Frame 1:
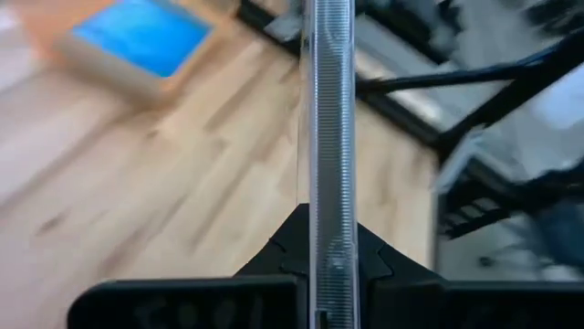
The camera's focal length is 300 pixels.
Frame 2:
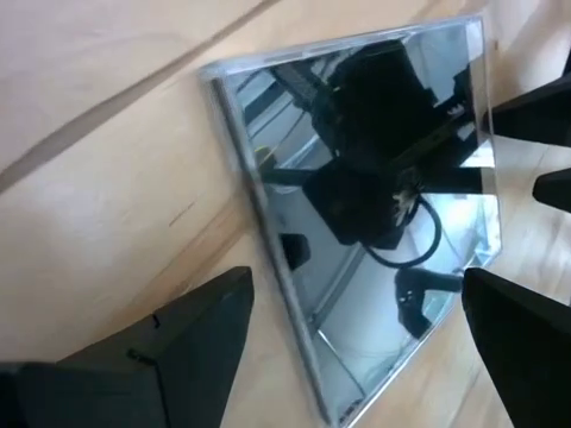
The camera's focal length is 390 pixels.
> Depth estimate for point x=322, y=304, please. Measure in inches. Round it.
5 inches, roughly.
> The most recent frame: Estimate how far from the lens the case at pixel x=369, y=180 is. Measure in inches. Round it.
Maybe 5 inches.
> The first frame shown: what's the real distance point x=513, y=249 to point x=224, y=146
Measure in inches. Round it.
approx 93 inches
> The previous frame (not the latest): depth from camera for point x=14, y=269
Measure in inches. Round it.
About 10 inches.
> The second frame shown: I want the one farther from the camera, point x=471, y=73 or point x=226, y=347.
Farther: point x=471, y=73
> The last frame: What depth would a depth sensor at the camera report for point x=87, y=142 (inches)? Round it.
Point x=87, y=142 sits about 3 inches away.
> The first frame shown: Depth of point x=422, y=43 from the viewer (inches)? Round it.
The depth is 33 inches.
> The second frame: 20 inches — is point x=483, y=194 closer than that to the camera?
yes
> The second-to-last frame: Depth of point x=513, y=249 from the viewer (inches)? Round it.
Close to 80 inches.
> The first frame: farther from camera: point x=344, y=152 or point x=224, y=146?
Point x=224, y=146 is further away.
